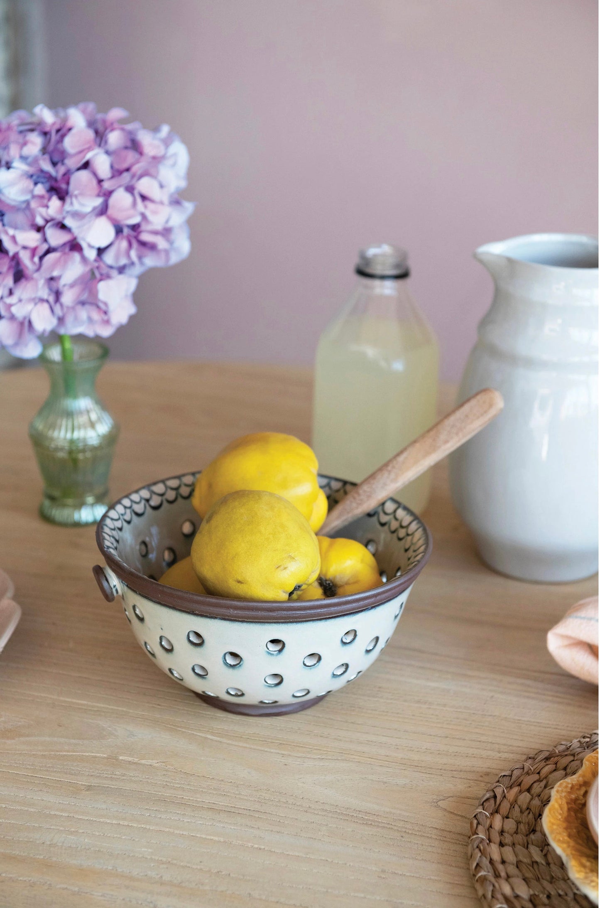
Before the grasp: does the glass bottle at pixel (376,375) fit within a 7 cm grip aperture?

no

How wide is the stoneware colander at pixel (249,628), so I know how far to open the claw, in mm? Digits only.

173

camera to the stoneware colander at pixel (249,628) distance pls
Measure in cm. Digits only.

74.7

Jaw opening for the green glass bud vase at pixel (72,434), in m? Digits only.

0.068

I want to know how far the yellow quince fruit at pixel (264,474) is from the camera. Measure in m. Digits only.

0.829

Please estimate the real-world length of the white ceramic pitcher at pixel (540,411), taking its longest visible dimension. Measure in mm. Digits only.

242

